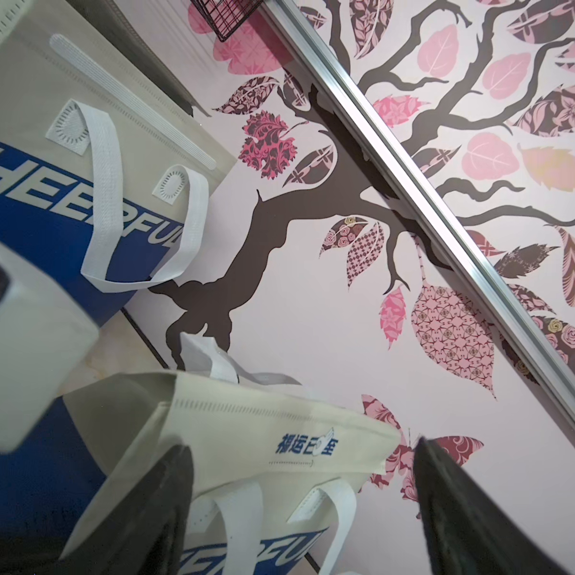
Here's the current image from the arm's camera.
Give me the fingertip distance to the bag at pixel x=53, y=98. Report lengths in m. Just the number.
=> 0.245
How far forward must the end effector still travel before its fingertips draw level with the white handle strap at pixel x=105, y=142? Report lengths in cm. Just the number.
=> 18.5
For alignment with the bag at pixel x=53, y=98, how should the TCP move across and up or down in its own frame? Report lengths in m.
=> left by 0.158, up by 0.090
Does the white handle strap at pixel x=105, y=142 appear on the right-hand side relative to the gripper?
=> Nope.
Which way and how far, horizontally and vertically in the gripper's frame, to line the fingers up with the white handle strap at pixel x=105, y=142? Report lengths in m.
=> left by 0.145, up by 0.064
